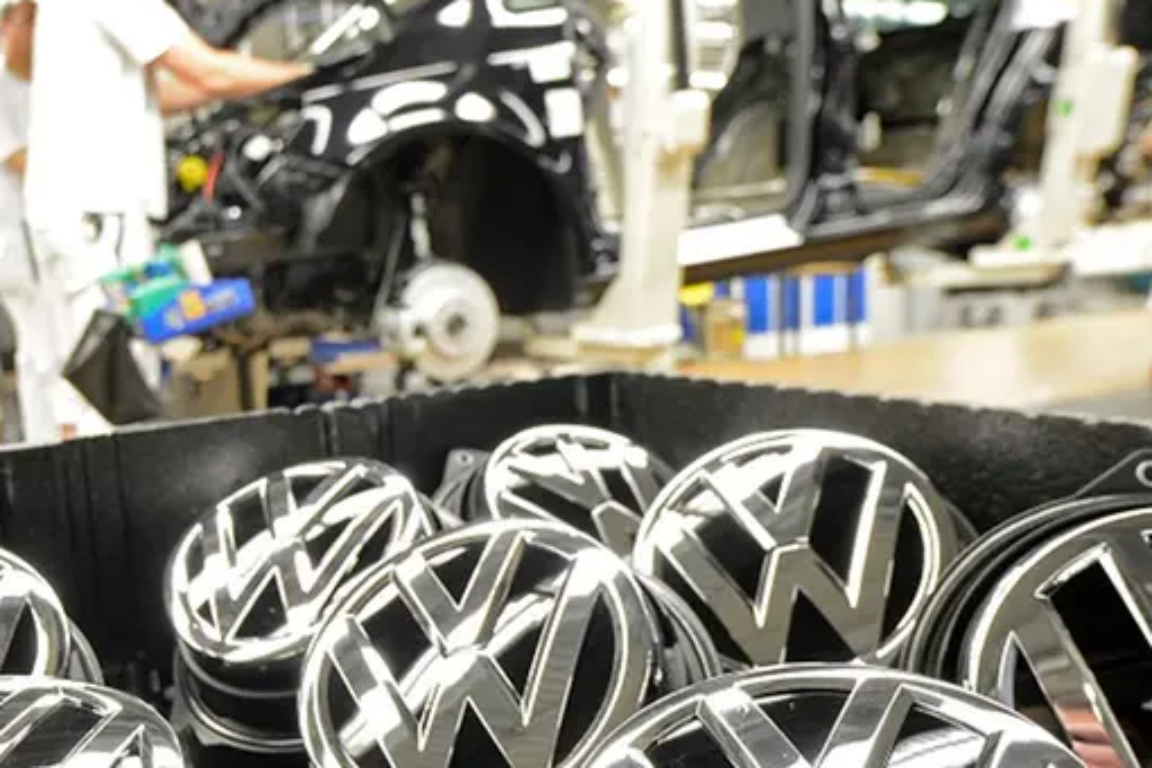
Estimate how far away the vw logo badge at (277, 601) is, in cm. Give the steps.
Opposite edges: (381, 462), (202, 742)
True span ≈ 29.6 cm
Span in pixels = sqrt((381 - 202)^2 + (742 - 462)^2) = 332 px
Focal length ≈ 1100 px
Distance = focal length * true span / span in pixels = 1100 * 29.6 / 332 = 98.1 cm
